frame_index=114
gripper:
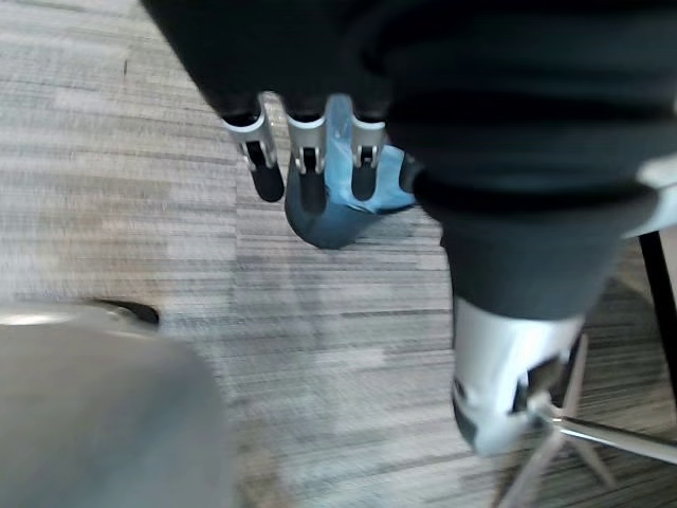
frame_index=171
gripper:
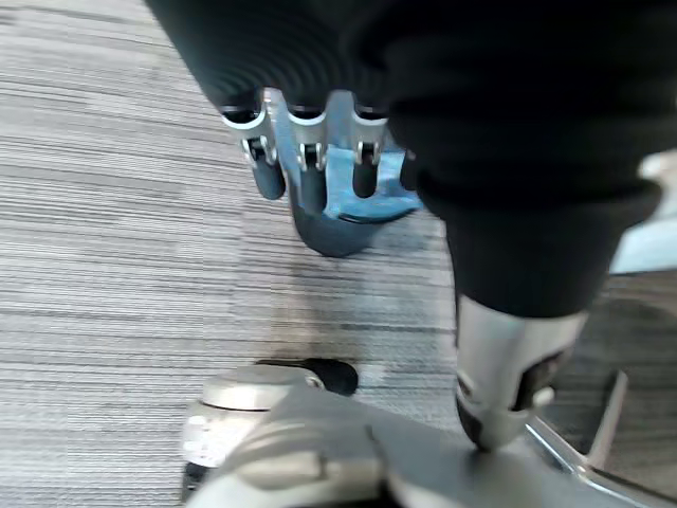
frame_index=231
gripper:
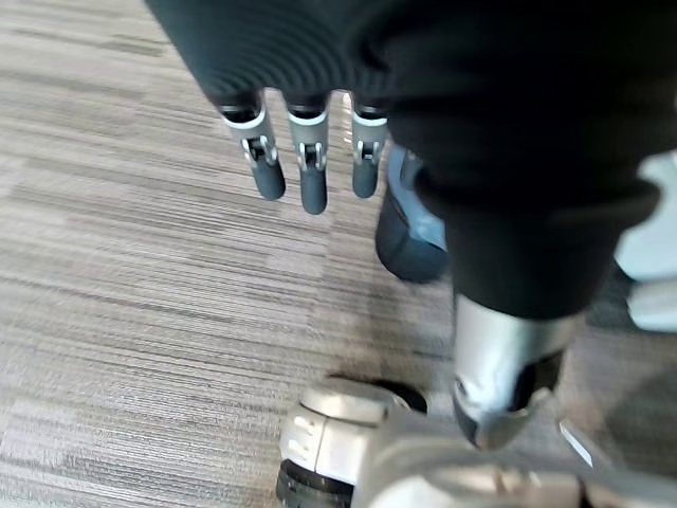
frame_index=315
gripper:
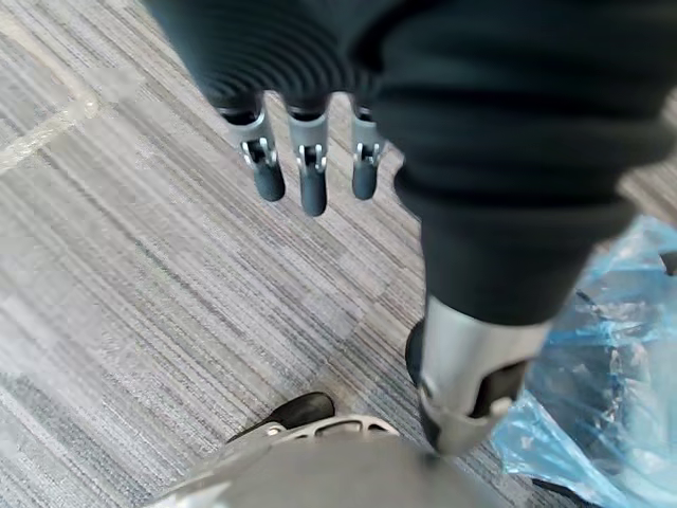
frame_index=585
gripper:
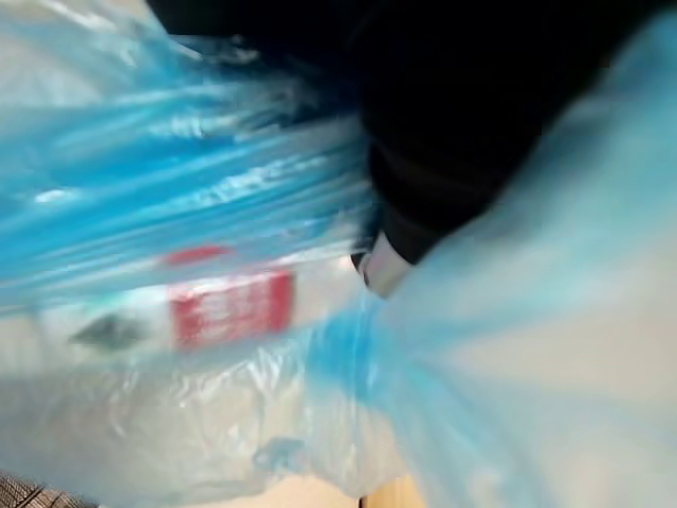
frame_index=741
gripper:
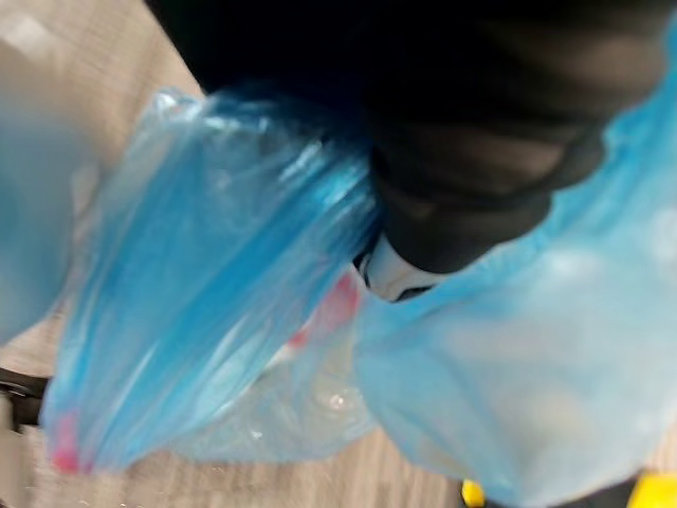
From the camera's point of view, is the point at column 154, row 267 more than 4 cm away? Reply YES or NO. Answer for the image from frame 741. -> YES
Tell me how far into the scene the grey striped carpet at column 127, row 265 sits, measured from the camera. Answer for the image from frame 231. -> about 59.4 cm
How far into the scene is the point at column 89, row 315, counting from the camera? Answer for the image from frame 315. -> about 51.5 cm
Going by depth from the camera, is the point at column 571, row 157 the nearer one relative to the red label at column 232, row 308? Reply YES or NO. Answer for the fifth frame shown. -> YES
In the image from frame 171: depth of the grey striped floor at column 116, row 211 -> about 55.7 cm
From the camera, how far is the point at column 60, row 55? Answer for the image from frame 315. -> about 62.4 cm
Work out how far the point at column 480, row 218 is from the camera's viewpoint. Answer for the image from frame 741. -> about 6.1 cm
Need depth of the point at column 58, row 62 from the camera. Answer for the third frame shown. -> about 71.6 cm
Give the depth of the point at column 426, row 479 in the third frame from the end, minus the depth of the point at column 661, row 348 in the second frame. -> -53.2 cm
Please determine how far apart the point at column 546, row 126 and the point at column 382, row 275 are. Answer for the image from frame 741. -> about 5.3 cm
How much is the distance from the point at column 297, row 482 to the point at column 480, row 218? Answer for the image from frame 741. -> about 82.0 cm
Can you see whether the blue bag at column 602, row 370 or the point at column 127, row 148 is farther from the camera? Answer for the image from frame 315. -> the point at column 127, row 148
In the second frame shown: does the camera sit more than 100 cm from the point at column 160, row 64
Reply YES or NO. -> NO
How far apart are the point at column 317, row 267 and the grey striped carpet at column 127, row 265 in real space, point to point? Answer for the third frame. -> about 35.1 cm
